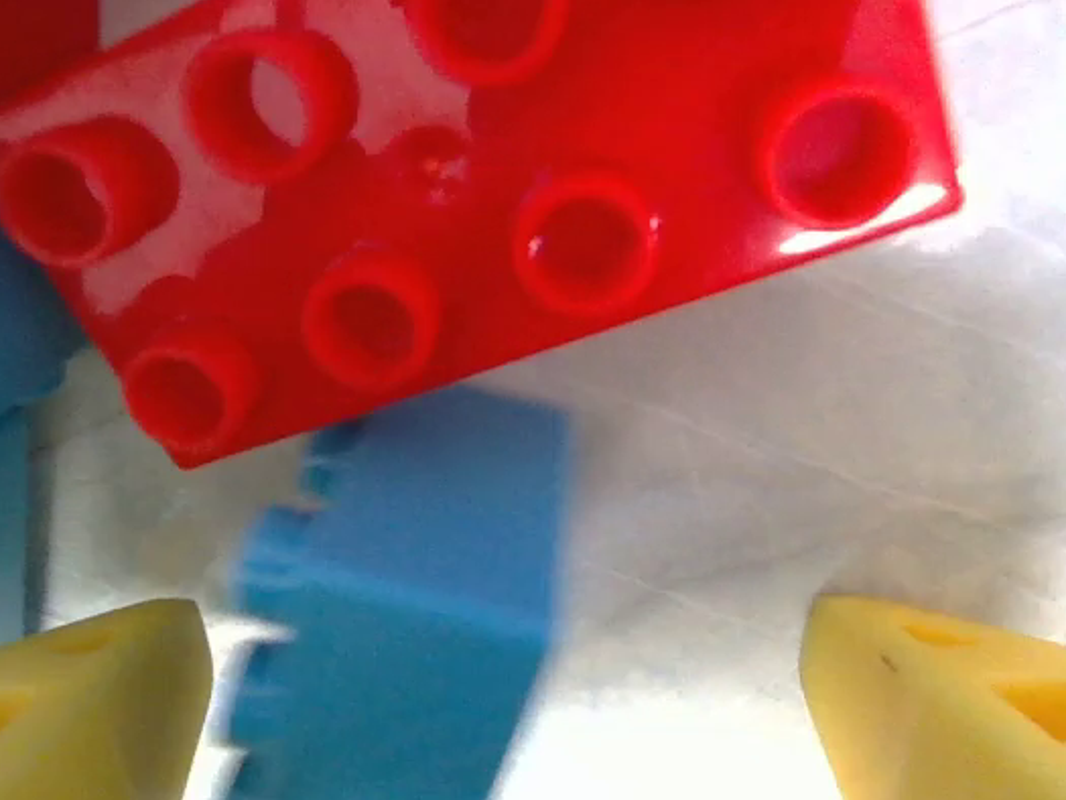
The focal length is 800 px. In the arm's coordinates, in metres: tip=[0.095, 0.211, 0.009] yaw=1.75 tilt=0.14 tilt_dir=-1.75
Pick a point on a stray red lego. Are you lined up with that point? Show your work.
Stray red lego: at (569, 98)
Where the gripper would land: (509, 619)
Gap right in the picture ≈ 0.007 m
Gap up in the picture ≈ 0.063 m
Picture right, in the arm's axes = (cos(yaw), sin(yaw)) = (cos(1.75), sin(1.75)) = (-0.178, 0.984)
Picture up, in the arm's axes = (-sin(yaw), cos(yaw)) = (-0.984, -0.178)
Move = gap right × picture right + gap up × picture up = 0.007 × (-0.178, 0.984) + 0.063 × (-0.984, -0.178) = (-0.063, -0.004) m
New position = tip + move = (0.095, 0.211) + (-0.063, -0.004) = (0.032, 0.207) m
Length of the move = √((-0.063)² + (-0.004)²) = 0.063 m
Lined up (within 0.02 m)? 0.063 ≥ 0.02, so no
